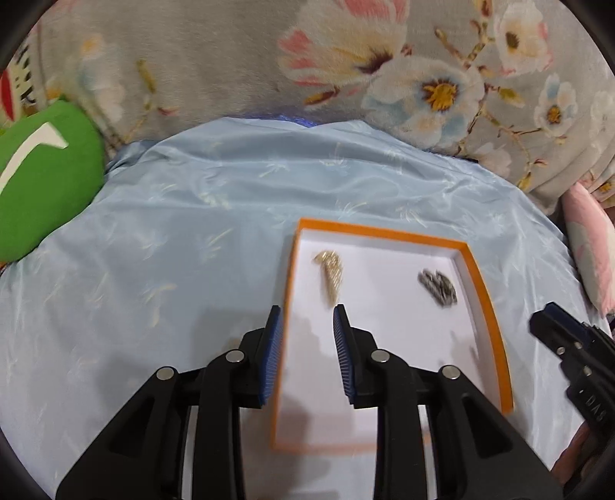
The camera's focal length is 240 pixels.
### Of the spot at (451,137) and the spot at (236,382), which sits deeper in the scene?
the spot at (451,137)

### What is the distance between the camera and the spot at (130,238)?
about 231 millimetres

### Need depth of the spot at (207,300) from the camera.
about 200 millimetres

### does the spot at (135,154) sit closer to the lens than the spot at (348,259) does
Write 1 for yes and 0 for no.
0

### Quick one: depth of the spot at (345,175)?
about 304 millimetres

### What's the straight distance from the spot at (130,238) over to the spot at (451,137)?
about 547 millimetres

